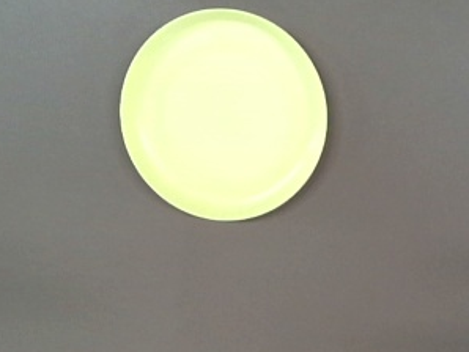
* **the bright yellow round plate width, estimated:** 0.185 m
* **the bright yellow round plate depth value:** 0.553 m
